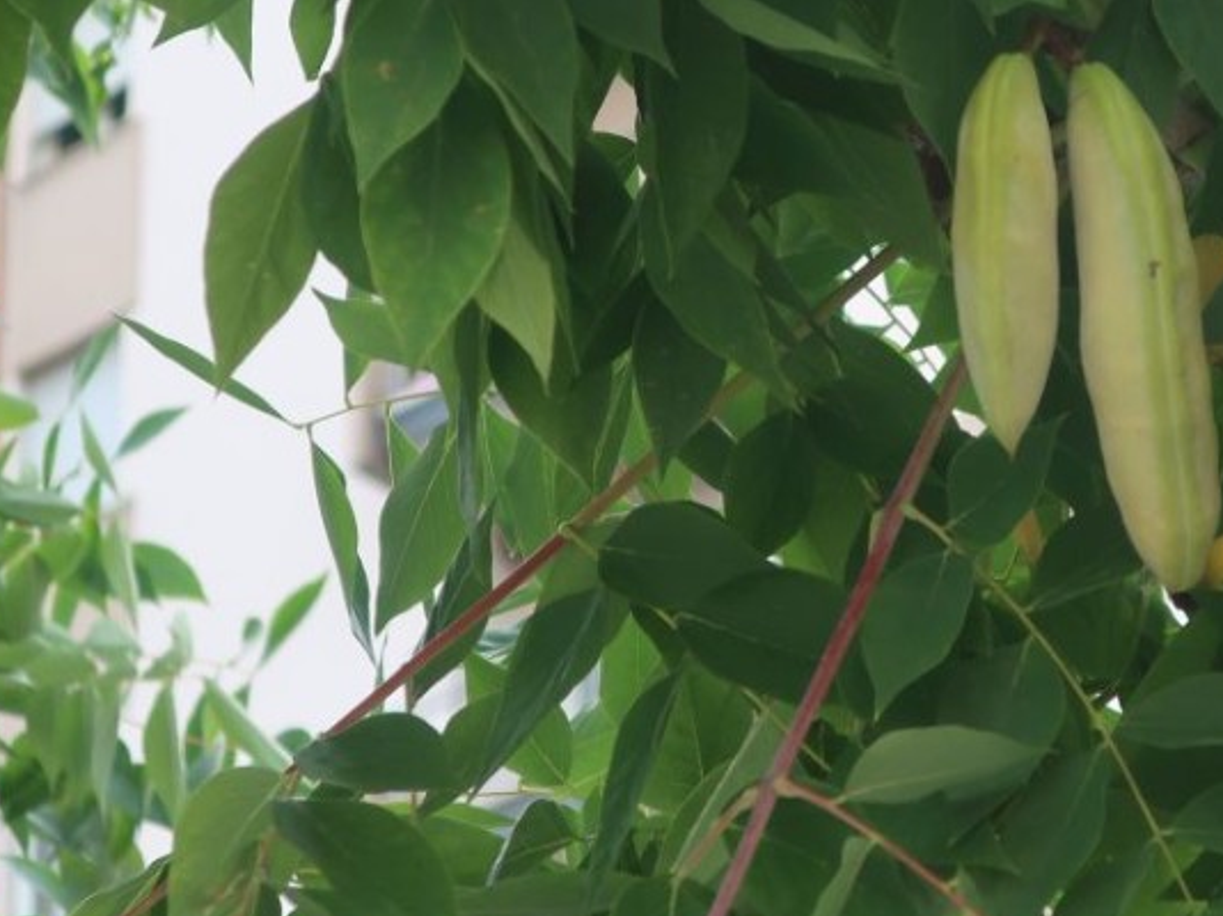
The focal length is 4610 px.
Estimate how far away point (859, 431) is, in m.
1.073
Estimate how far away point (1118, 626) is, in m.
1.110
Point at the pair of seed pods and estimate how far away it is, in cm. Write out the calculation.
Pixel: (1111, 296)
Edges: (1006, 56), (1187, 582)
Size in pixels = sqrt((1187 - 1006)^2 + (582 - 56)^2) = 556 px
True size: about 11.8 cm
Distance from the camera = focal length * true size / size in pixels = 4610 * 11.8 / 556 = 97.8 cm
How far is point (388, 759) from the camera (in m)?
1.030
